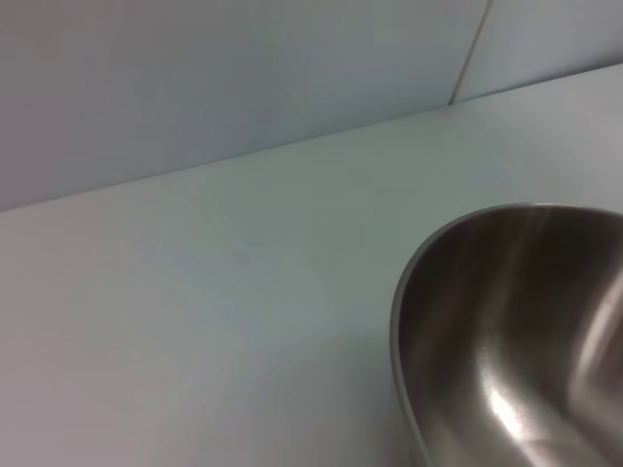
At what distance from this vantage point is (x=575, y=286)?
11.84 inches

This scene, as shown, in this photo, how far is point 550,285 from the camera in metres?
0.302

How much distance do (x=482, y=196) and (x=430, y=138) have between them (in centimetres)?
7.7

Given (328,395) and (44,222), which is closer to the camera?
(328,395)

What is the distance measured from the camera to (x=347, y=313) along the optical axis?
0.328 metres

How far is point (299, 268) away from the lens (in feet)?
1.145

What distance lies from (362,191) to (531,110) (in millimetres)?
244

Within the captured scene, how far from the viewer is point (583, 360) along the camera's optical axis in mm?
304

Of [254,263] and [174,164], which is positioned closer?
[254,263]

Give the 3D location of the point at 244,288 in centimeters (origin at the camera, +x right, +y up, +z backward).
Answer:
(-3.3, -2.9, -32.9)

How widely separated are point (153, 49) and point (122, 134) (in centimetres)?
5.5

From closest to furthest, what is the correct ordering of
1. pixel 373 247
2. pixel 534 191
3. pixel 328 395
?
pixel 328 395 < pixel 373 247 < pixel 534 191

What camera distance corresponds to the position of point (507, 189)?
455mm

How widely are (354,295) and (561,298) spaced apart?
108mm

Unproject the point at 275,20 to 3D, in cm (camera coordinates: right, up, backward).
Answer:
(-1.8, 13.4, -37.0)

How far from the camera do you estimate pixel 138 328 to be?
29.7 cm

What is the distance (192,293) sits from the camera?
320 mm

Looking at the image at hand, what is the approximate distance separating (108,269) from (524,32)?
1.423 ft

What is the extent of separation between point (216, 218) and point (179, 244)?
0.109 feet

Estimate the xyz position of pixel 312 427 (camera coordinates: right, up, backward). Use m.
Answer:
(0.004, -0.088, -0.272)

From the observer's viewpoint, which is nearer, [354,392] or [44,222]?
[354,392]

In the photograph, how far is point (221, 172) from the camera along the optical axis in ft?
1.332

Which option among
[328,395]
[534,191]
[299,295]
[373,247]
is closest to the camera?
[328,395]
